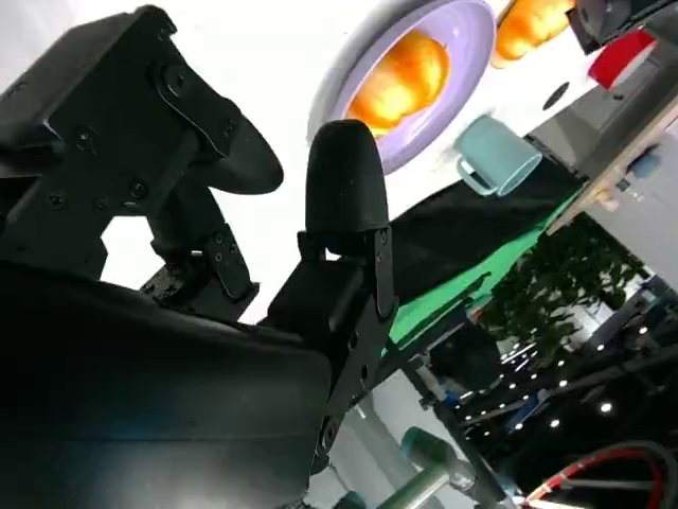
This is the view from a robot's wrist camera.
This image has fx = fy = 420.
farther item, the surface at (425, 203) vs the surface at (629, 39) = the surface at (425, 203)
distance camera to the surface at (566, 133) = 179 cm
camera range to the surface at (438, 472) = 129 cm
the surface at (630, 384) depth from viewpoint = 517 cm
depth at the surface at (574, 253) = 370 cm
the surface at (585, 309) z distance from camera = 416 cm
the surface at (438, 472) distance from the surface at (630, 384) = 521 cm
